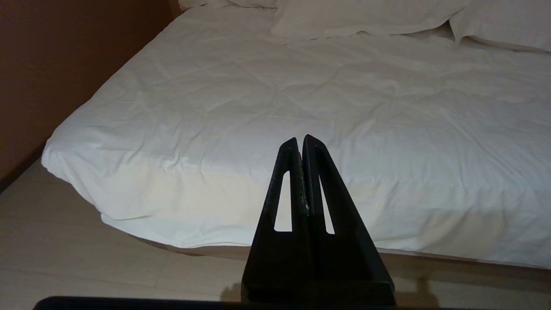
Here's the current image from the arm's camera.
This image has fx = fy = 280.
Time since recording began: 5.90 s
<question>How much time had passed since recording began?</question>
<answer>5.90 s had passed since recording began.</answer>
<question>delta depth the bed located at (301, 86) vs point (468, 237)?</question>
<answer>5.8 inches</answer>
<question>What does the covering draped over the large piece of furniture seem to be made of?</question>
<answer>It seems to be made of soft woven fabric, such as cotton.</answer>
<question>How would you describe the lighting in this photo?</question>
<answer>Rather dim and uneven</answer>
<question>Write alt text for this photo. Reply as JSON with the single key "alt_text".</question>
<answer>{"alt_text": "A black gripper pointing toward a bed with white bedding and pillows"}</answer>
